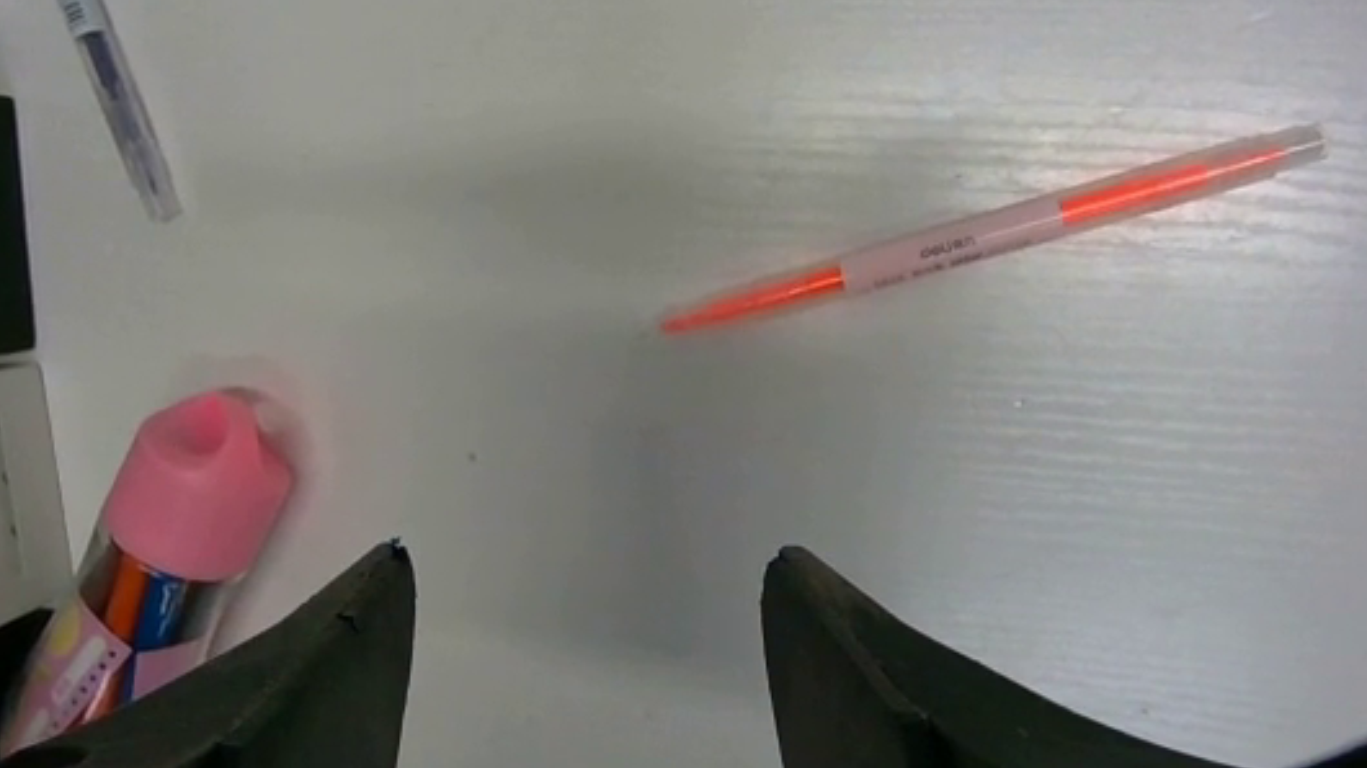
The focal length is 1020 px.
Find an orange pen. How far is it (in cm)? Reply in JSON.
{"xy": [1174, 181], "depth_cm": 21.3}
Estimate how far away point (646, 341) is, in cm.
25.6
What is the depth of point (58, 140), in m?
0.291
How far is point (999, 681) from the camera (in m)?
0.094
